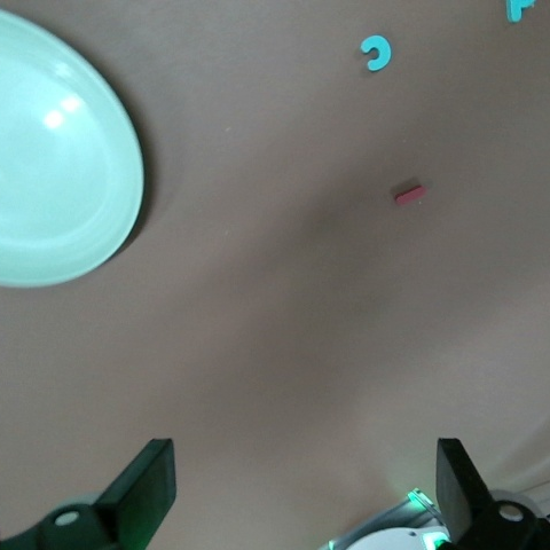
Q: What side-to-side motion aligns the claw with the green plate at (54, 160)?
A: 208mm to the left.
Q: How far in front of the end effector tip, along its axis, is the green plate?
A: 191mm.
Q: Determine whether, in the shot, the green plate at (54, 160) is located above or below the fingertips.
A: Above.
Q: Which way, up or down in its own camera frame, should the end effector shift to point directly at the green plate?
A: Up.
